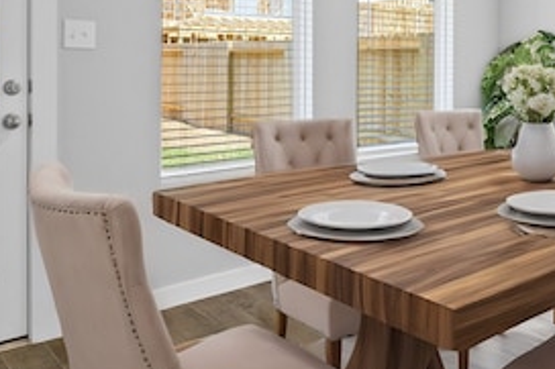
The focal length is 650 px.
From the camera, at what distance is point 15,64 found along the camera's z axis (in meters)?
2.88

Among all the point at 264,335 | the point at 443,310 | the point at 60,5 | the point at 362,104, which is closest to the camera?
the point at 443,310

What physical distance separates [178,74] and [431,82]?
1880 millimetres

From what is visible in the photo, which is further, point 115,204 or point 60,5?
point 60,5

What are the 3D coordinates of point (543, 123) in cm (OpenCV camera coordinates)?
(82, -18, 191)

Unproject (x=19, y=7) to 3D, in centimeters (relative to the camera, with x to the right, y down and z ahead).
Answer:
(-104, -75, 284)

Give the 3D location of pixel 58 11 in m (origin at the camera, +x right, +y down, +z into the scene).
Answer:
(-0.92, -0.76, 2.93)

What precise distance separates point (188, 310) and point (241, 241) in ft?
6.25

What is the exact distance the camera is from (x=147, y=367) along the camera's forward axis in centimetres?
109

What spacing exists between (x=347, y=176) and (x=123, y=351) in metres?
1.17

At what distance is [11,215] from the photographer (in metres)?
2.98

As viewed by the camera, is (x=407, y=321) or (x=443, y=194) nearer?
(x=407, y=321)

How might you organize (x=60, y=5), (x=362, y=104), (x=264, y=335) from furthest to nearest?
1. (x=362, y=104)
2. (x=60, y=5)
3. (x=264, y=335)

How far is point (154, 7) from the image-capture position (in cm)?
317

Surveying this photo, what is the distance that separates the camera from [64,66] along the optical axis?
299cm

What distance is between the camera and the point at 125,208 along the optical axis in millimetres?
1022

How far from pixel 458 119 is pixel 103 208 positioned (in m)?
2.33

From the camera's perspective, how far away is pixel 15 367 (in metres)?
2.83

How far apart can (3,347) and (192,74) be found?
55.6 inches

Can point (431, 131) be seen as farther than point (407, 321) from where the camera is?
Yes

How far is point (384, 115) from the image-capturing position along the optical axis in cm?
414

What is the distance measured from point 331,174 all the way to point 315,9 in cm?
174

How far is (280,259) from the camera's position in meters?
1.38
